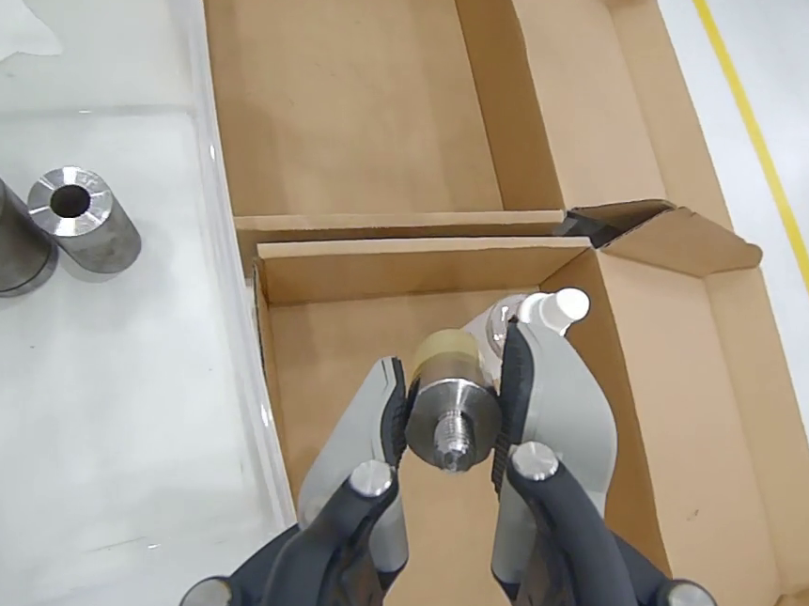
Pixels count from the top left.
The small metal bushing at (77,211): how wide? Report lengths in centimeters. Just the number. Answer: 3.7
